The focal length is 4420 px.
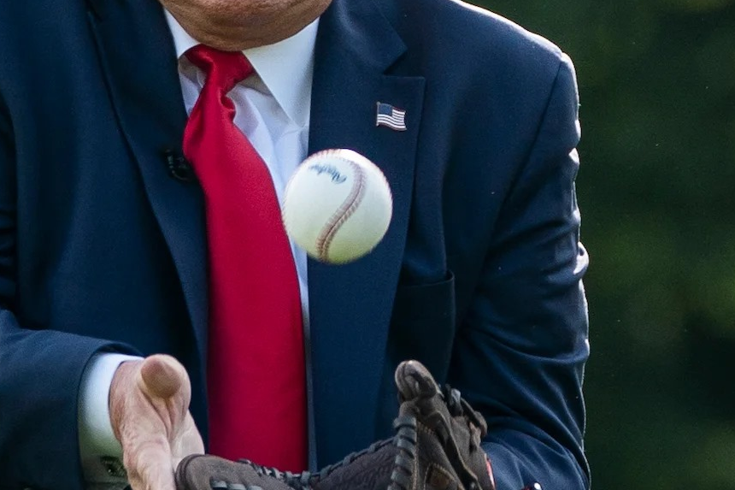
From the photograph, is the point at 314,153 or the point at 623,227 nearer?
the point at 314,153

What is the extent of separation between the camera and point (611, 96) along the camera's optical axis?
93.1 ft

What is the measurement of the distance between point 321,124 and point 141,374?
42.7 inches

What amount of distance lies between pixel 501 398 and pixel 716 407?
2347 cm

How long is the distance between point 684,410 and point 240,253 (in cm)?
2264

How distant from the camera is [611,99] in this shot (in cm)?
2835

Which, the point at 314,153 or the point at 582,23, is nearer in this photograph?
the point at 314,153

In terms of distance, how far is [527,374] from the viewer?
277 inches

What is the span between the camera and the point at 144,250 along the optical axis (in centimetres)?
644

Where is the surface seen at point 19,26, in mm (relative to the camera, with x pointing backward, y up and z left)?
(-6598, 325, 519)

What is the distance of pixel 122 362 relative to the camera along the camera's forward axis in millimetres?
6024

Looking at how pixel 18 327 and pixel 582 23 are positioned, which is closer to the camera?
pixel 18 327

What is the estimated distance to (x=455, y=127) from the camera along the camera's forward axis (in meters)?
6.96

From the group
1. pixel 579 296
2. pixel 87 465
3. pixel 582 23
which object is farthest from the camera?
pixel 582 23

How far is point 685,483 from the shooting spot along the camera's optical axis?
28245 millimetres

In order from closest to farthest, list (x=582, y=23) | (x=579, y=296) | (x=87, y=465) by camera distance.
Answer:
(x=87, y=465) → (x=579, y=296) → (x=582, y=23)

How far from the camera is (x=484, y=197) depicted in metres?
6.92

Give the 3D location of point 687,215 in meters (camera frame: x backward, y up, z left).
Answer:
(-28.67, 0.19, -2.08)

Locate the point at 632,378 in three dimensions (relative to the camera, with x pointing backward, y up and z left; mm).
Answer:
(-28799, -869, -1729)

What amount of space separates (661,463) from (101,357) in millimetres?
22209

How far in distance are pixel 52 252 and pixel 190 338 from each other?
24 centimetres

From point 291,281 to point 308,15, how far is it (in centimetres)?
58

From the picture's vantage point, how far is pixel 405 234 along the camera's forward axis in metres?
6.72
